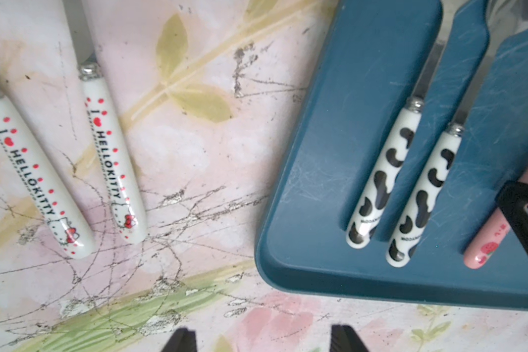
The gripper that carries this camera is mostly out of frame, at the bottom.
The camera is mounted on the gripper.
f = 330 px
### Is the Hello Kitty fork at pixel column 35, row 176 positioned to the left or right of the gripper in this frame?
Left for the Hello Kitty fork at pixel column 35, row 176.

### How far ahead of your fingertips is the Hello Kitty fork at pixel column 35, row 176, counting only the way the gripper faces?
Approx. 6.5cm.

